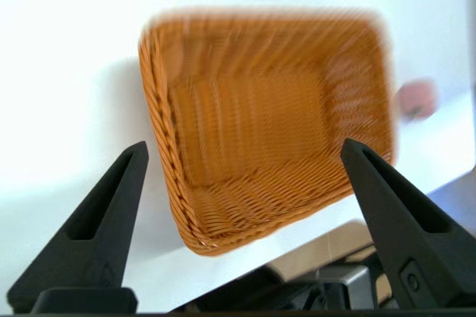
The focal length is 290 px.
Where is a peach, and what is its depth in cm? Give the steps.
Location: (416, 98)
Edge pixels: (413, 80), (421, 120)
Apparent size = sqrt((421 - 413)^2 + (120 - 80)^2) = 41 px
Physical size ≈ 7.3 cm
Depth = focal length * physical size / apparent size = 290 * 7.3 / 41 = 51.6 cm
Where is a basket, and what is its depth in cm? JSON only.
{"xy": [161, 132], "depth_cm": 21.2}
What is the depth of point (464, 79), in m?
0.63
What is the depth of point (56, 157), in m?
0.26
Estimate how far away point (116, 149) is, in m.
0.28
